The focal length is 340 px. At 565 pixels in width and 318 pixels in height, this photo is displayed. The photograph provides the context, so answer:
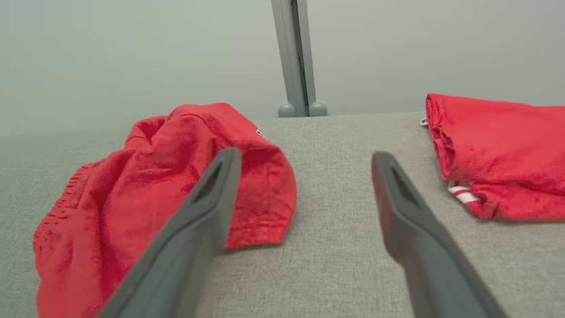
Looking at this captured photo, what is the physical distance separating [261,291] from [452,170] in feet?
0.556

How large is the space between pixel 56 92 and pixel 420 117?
844 mm

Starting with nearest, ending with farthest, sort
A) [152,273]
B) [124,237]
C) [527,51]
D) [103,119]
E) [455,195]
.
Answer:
[152,273], [124,237], [455,195], [527,51], [103,119]

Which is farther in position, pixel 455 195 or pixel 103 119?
pixel 103 119

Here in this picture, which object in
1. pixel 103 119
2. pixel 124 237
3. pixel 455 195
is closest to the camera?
pixel 124 237

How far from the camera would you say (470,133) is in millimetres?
292

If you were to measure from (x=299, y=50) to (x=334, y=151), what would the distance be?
385 mm

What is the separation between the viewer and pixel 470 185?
259 mm

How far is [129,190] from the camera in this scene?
0.693 feet

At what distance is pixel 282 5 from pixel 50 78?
0.588 m

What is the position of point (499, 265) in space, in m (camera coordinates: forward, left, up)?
(0.214, -0.146, -0.072)

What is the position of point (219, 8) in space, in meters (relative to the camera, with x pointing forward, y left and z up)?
(0.631, 0.121, 0.289)

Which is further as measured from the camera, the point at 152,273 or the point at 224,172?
the point at 224,172

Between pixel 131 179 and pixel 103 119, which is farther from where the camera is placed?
pixel 103 119

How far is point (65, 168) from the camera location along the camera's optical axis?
407 mm

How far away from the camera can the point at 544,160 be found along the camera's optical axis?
24.9cm

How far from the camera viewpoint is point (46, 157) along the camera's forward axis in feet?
1.458

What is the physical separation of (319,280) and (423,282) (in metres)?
0.167

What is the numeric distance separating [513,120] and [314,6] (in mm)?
412

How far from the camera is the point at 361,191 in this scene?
0.289m

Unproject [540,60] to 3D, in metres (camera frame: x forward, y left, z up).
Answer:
(0.564, -0.478, 0.183)

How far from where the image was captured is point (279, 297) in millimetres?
223

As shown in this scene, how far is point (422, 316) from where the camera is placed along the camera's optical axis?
6.8 centimetres
